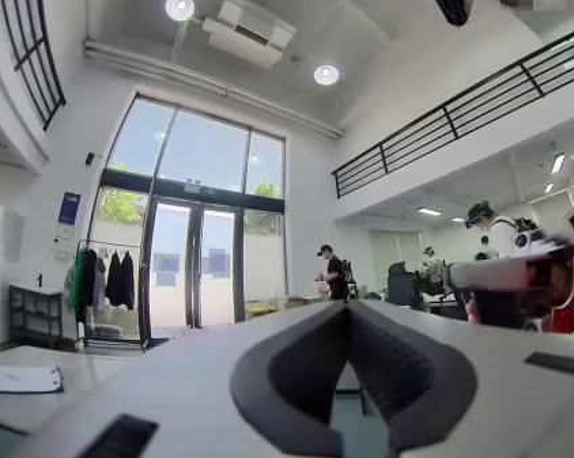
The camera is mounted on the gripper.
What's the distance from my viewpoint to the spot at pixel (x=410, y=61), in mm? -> 2665 millimetres
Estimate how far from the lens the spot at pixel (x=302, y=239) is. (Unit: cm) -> 381.4 centimetres
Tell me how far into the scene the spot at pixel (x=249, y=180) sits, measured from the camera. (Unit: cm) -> 383.8 centimetres
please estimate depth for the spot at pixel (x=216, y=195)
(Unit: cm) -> 347.9 centimetres
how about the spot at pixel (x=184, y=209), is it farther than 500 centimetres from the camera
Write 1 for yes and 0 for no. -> 0
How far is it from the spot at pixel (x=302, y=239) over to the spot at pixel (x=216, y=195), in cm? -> 169.0 centimetres
